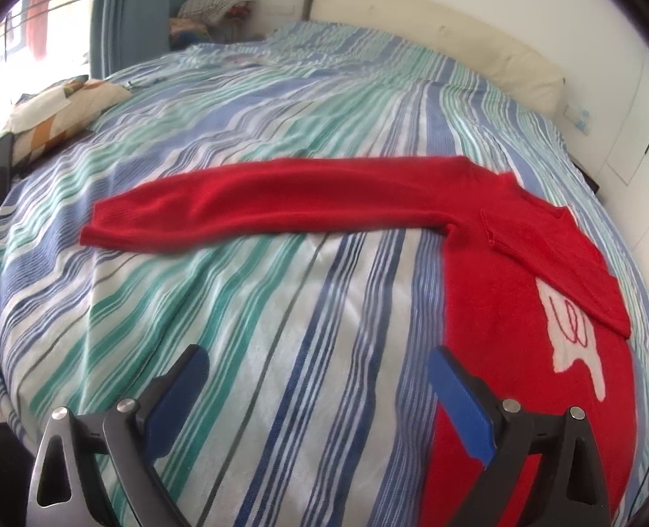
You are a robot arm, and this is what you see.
The z-distance from the camera to point x=341, y=304 is 0.16 m.
From the lens, point x=194, y=74 is about 0.49 m away.
The distance between the lens and point x=348, y=347 is 0.14 m.
The difference in camera distance, point x=258, y=125 minus point x=178, y=448, is 0.21 m.
The photo places point x=271, y=248 at a depth of 0.18 m.
From the viewpoint of this photo, point x=409, y=104 is 0.52 m away.
In the real scene, point x=258, y=125 and point x=271, y=248 are separated by 0.21 m, point to point.
The distance separating point x=194, y=74 and point x=409, y=104 is roughly 0.52 m.
